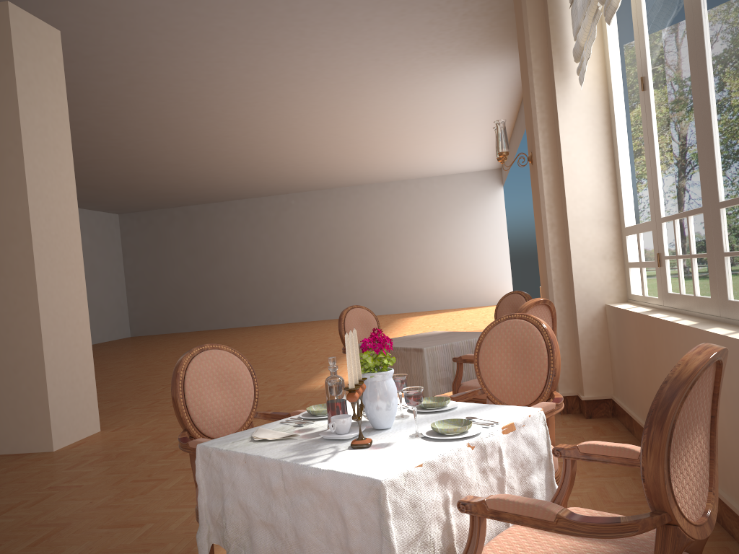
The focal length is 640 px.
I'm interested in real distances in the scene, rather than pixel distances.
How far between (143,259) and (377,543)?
20.6 meters

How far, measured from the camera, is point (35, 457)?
4.98 metres

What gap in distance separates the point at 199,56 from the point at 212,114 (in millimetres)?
2573

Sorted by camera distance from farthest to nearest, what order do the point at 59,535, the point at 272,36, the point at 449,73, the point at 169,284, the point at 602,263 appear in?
the point at 169,284 → the point at 449,73 → the point at 272,36 → the point at 602,263 → the point at 59,535

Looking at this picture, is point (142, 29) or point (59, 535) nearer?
point (59, 535)

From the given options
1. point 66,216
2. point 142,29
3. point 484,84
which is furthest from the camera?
point 484,84

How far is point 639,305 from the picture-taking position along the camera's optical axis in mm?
4088

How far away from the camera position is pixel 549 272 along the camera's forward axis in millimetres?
4729

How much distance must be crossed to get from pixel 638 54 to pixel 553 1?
1107 millimetres

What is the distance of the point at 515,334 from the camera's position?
2.65 m

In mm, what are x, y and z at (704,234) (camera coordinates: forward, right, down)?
(2913, 1526, -231)

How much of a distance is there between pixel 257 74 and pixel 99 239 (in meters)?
13.0

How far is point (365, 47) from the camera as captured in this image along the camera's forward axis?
7939mm

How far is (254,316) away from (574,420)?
53.8 feet

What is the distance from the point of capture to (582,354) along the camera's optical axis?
14.8 ft

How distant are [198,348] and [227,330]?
56.6ft

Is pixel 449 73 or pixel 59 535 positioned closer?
pixel 59 535

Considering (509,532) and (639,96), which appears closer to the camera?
(509,532)

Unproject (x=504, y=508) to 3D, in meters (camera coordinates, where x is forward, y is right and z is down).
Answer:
(1.41, 0.30, 0.49)

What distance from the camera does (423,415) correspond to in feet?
6.78

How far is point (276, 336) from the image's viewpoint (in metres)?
15.0

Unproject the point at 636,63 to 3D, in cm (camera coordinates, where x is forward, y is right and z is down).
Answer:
(369, 154, -128)

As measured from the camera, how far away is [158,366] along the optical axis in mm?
10789
